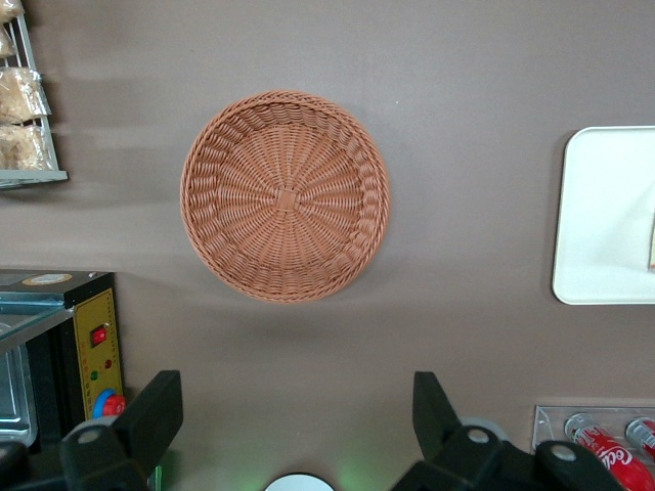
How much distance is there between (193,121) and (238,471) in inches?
23.49

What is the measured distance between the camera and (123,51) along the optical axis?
56.9cm

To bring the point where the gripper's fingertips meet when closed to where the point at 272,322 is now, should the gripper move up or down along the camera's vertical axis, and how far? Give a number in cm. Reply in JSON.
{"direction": "down", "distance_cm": 6.4}

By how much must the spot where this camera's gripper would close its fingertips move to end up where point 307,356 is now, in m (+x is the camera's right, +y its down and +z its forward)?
(-0.025, 0.121, 0.489)

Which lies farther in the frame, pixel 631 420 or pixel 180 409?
pixel 631 420

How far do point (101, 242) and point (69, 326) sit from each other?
154 millimetres

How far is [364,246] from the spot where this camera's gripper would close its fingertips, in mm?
412

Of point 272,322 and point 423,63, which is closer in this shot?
point 423,63

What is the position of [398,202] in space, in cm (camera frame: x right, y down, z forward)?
(10.3, -7.3, 59.7)

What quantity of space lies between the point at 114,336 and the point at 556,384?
0.72 m

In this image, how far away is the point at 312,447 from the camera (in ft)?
2.25

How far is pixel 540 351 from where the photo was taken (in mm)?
635

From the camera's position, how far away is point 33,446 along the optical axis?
1.776 feet

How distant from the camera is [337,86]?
0.57 meters

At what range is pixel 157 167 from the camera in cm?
60.0

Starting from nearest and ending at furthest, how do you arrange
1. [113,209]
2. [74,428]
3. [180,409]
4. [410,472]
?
[410,472] < [180,409] < [74,428] < [113,209]

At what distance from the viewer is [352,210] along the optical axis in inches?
23.14

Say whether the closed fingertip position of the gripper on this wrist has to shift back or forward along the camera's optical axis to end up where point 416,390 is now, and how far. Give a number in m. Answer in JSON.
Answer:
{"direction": "back", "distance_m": 0.021}

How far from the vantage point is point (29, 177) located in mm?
527

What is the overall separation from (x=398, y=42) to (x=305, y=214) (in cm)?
27.5

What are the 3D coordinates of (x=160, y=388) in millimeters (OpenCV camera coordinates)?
(-57, 46, 132)

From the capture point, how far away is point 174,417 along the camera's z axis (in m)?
0.14

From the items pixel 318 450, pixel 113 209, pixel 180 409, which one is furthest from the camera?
pixel 318 450

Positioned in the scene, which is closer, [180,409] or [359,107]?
[180,409]

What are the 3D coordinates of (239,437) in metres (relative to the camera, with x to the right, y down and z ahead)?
(-0.157, 0.325, 0.688)

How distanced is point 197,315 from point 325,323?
0.21 metres

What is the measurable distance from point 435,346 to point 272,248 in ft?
1.00
